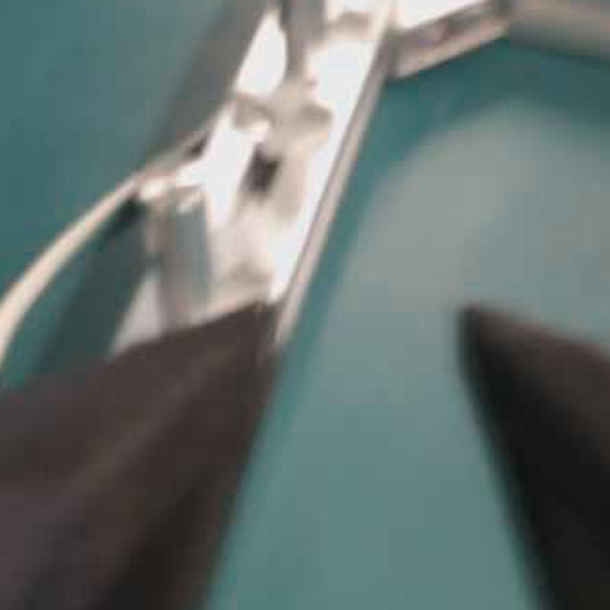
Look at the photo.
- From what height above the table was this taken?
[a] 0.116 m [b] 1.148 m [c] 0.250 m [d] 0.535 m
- [c]
